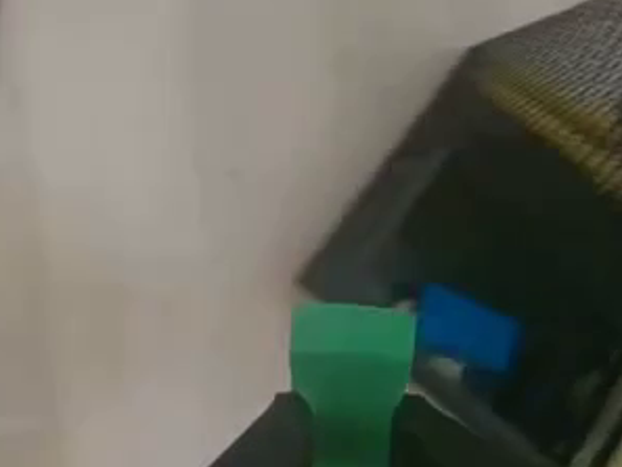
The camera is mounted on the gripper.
(1) Were the small blue block at column 470, row 334 and the green block at column 354, row 342 swapped, would the camera then see the small blue block at column 470, row 334 to the right or left of the green block at column 354, row 342?
Solution: Left.
(2) In a per-half count of items, which half's total, left or right, does the small blue block at column 470, row 334 add to?
Solution: Right.
